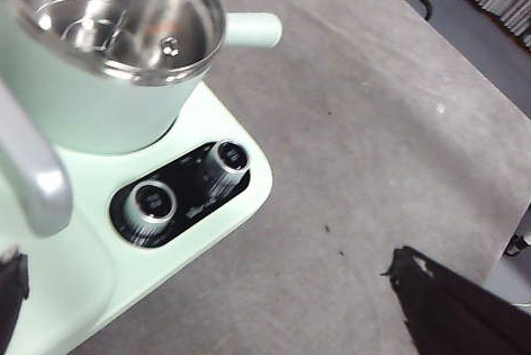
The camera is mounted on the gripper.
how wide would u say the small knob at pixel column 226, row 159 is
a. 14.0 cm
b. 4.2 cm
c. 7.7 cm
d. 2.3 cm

b

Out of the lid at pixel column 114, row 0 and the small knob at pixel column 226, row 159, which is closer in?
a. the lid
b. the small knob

a

